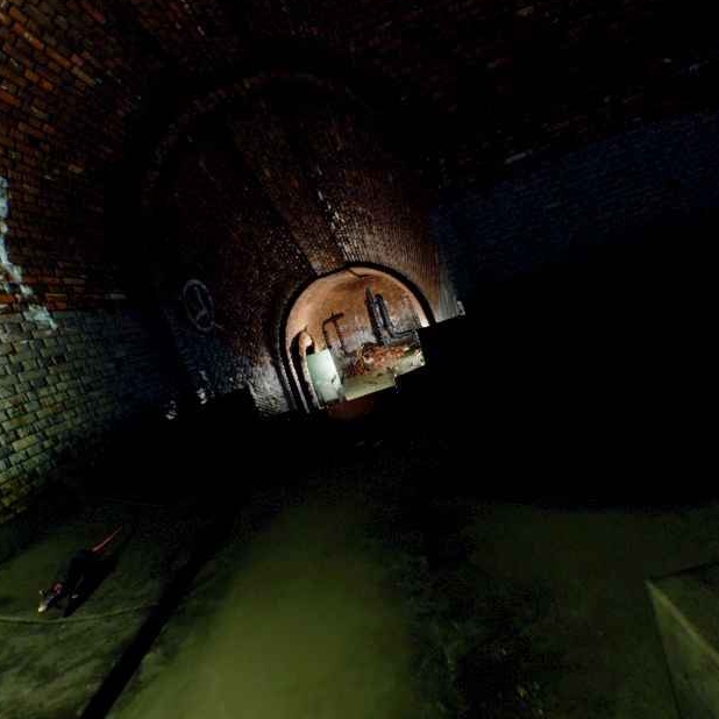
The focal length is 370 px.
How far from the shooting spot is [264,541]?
2767mm

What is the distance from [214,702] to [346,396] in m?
13.8

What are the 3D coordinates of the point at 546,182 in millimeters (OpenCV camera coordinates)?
(2523, -2406, 4951)

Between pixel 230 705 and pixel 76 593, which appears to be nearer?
pixel 230 705

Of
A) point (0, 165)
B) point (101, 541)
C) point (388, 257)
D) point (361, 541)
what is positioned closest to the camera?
point (361, 541)

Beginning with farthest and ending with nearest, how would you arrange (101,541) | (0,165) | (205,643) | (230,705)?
1. (0,165)
2. (101,541)
3. (205,643)
4. (230,705)

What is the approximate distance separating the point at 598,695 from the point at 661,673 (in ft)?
0.60

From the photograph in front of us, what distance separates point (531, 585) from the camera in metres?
1.49

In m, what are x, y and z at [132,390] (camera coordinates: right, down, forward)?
(-2.84, 0.37, 4.71)

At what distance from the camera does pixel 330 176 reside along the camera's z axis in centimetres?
704

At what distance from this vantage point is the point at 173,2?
3.63m

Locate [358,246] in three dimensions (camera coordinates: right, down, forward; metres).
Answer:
(0.00, -2.89, 9.34)

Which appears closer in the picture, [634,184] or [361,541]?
[361,541]

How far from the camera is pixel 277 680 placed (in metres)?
1.65

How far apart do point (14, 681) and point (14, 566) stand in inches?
40.4

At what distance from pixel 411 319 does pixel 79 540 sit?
18.3 m

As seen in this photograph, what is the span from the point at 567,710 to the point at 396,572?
103cm

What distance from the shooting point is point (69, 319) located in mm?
4110

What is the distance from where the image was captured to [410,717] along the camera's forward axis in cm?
133

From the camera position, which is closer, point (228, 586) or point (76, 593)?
point (228, 586)

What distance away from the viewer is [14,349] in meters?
3.43

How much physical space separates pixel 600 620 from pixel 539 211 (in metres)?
5.06

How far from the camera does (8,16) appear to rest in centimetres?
309
